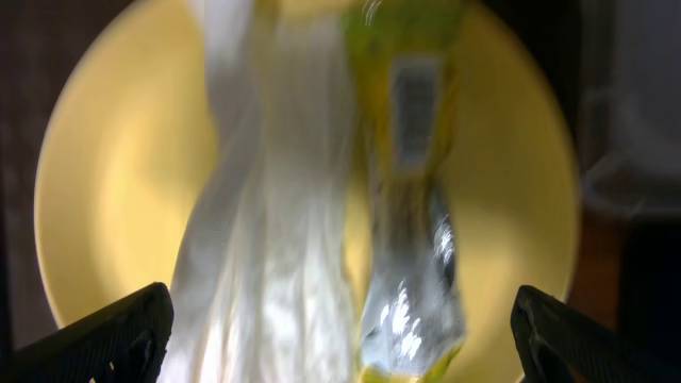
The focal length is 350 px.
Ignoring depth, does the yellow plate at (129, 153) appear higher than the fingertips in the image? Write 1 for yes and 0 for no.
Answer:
1.
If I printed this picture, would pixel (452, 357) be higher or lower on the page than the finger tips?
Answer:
Lower.
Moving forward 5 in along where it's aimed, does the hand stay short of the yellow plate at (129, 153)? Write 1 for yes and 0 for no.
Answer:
0
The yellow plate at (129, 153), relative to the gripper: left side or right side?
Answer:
Left.
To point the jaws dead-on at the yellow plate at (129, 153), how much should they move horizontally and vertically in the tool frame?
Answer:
Left by 3.1 in / up by 1.2 in.
